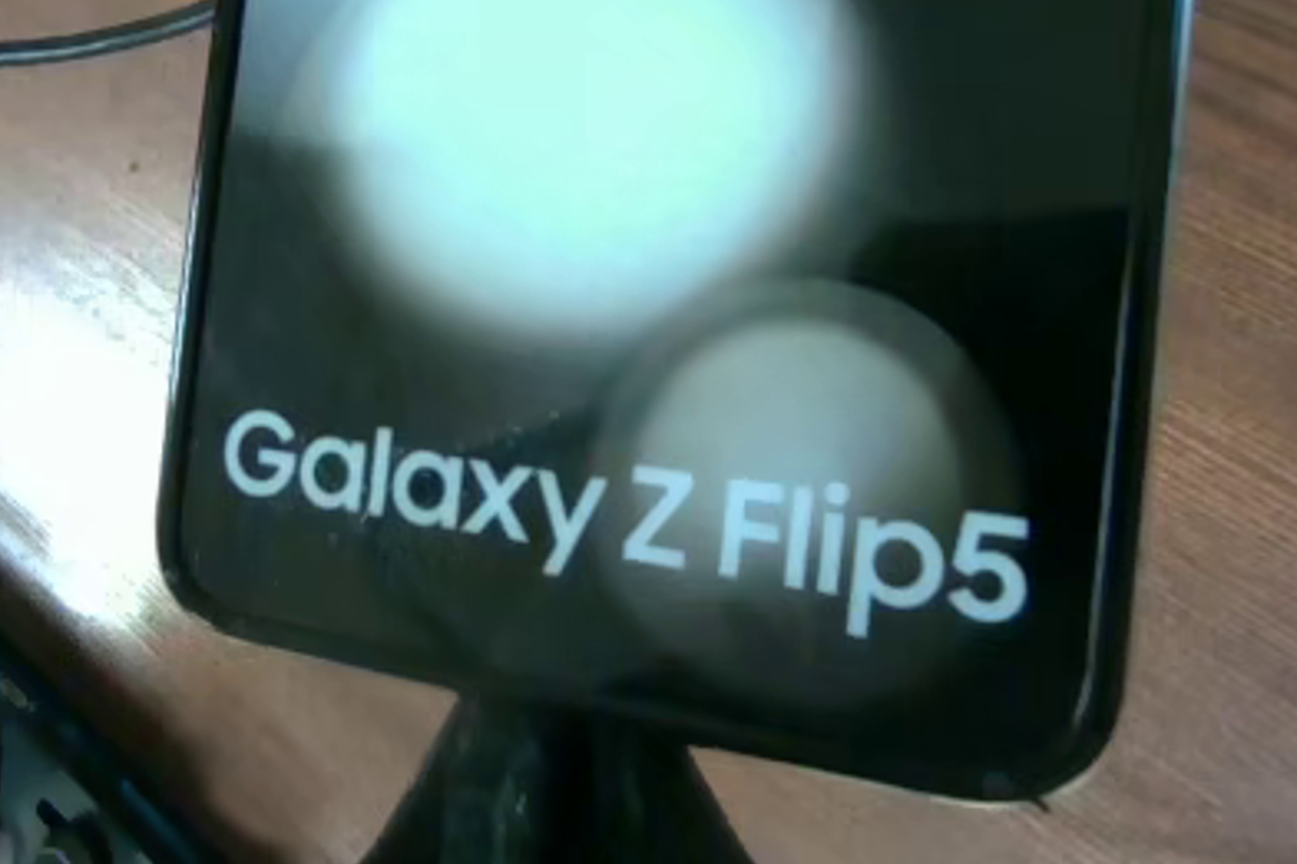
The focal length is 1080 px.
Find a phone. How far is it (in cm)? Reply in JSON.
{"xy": [663, 412], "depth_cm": 7.5}
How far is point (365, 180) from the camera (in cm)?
8.3
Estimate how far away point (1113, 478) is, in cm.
6.7
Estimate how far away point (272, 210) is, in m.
0.09
